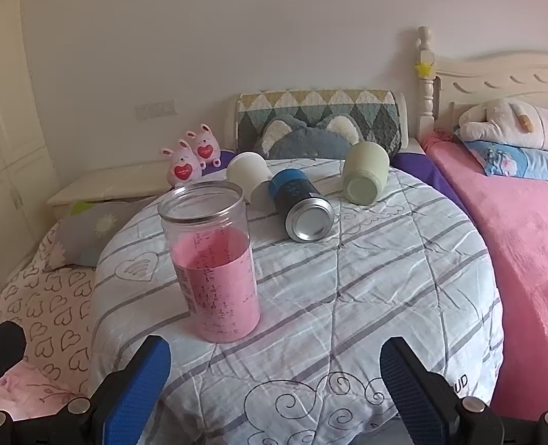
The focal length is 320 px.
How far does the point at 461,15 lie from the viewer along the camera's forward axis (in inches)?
39.55

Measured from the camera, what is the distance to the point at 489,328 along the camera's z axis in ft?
0.948

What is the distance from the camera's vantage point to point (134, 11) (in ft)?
4.118

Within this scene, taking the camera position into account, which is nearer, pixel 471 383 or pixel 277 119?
pixel 471 383

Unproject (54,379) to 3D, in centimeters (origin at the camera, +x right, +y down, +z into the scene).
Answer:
(-64.3, 43.5, 68.2)

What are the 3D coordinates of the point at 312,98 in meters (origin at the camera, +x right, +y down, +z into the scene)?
(0.157, -0.515, 1.246)

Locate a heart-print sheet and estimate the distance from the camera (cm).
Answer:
(47, 312), 94.0 cm

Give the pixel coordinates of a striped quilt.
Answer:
(332, 297)

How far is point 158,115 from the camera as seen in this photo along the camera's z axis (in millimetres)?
1545

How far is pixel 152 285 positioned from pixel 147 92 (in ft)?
4.788

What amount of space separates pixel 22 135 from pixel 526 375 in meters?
2.507

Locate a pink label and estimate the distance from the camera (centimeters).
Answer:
(213, 260), 23.5 centimeters

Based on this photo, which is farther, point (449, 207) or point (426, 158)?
point (426, 158)

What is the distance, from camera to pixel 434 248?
1.195ft

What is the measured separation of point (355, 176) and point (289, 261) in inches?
7.08

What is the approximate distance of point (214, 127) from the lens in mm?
1529

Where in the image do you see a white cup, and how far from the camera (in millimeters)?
(247, 174), 498 millimeters

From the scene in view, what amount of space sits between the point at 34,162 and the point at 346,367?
7.297 feet

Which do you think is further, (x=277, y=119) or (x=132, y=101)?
(x=132, y=101)

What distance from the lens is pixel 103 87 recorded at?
4.911 ft

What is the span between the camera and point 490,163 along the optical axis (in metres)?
0.933

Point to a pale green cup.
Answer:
[364, 172]
